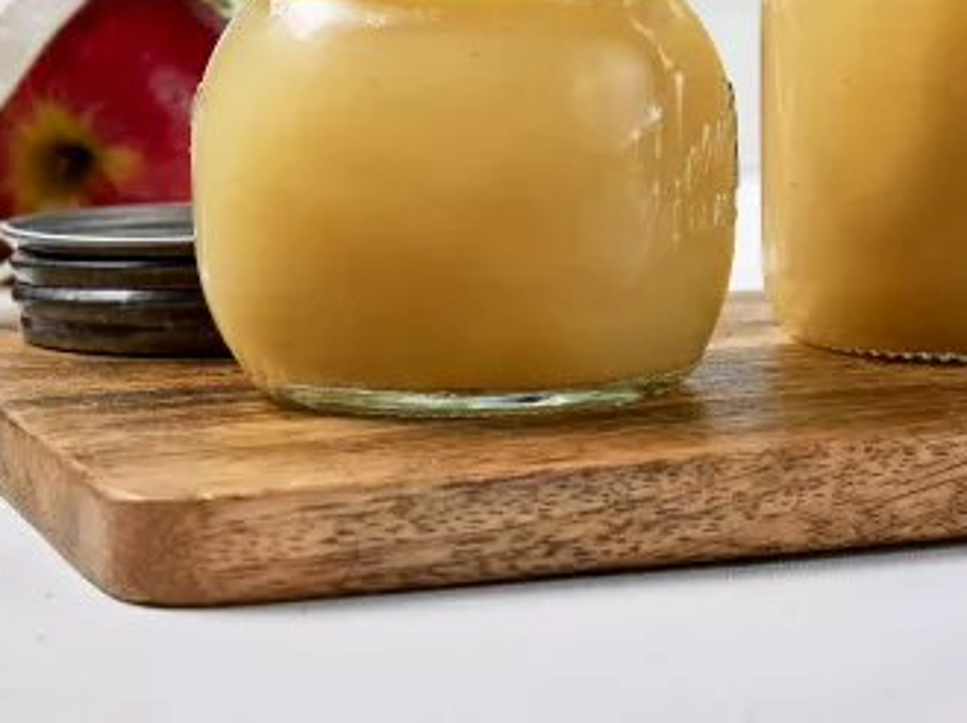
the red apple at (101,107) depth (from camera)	86.9 cm
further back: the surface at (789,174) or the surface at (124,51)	the surface at (124,51)
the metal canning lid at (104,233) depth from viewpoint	74.0 cm
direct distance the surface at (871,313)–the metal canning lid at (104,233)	14.0 cm
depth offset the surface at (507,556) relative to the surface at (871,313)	-9.9 cm
